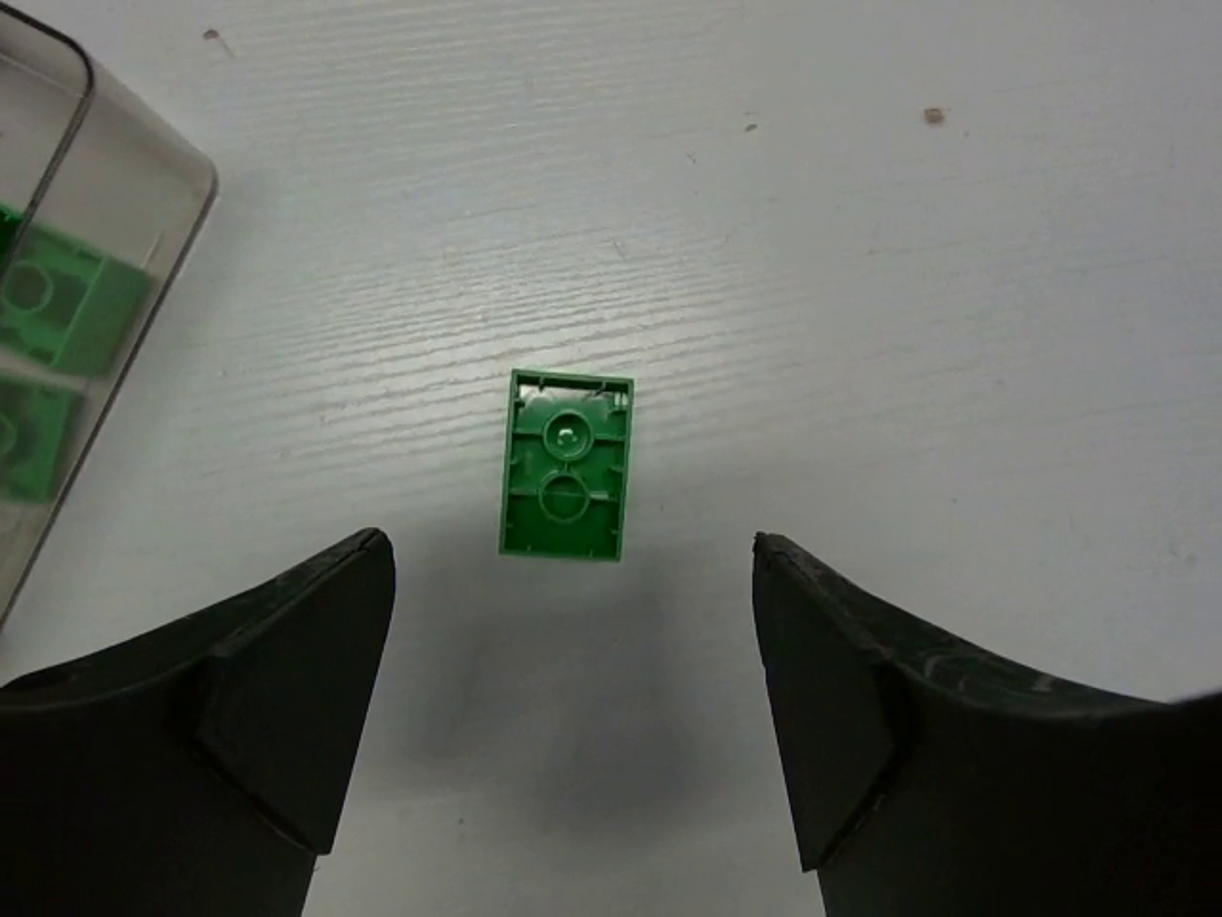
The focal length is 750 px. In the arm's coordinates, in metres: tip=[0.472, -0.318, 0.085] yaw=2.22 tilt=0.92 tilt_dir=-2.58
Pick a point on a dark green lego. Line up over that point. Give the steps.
Dark green lego: pixel (569, 421)
Spot straight below the gripper: (558, 535)
Offset right in the image ~ 0.004 m
Offset up in the image ~ 0.030 m
Image right, in the arm's axes = (cos(yaw), sin(yaw)) = (cos(2.22), sin(2.22)) = (-0.605, 0.797)
Image up, in the arm's axes = (-sin(yaw), cos(yaw)) = (-0.797, -0.605)
Move = offset right * image right + offset up * image up = 0.004 * (-0.605, 0.797) + 0.030 * (-0.797, -0.605) = (-0.026, -0.015) m
Goal = tip + move = (0.472, -0.318) + (-0.026, -0.015) = (0.446, -0.333) m
Length of the move = sqrt((-0.026)**2 + (-0.015)**2) = 0.030 m
Lined up already (within 0.02 m)? 0.030 >= 0.02, so no
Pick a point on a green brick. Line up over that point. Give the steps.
Green brick: pixel (35, 411)
Spot straight below the gripper: (558, 535)
Offset right in the image ~ -0.130 m
Offset up in the image ~ 0.031 m
Image right, in the arm's axes = (cos(yaw), sin(yaw)) = (cos(2.22), sin(2.22)) = (-0.605, 0.797)
Image up, in the arm's axes = (-sin(yaw), cos(yaw)) = (-0.797, -0.605)
Move = offset right * image right + offset up * image up = -0.130 * (-0.605, 0.797) + 0.031 * (-0.797, -0.605) = (0.054, -0.122) m
Goal = tip + move = (0.472, -0.318) + (0.054, -0.122) = (0.526, -0.440) m
Length of the move = sqrt(0.054**2 + (-0.122)**2) = 0.133 m
Lined up already (within 0.02 m)? 0.133 >= 0.02, so no
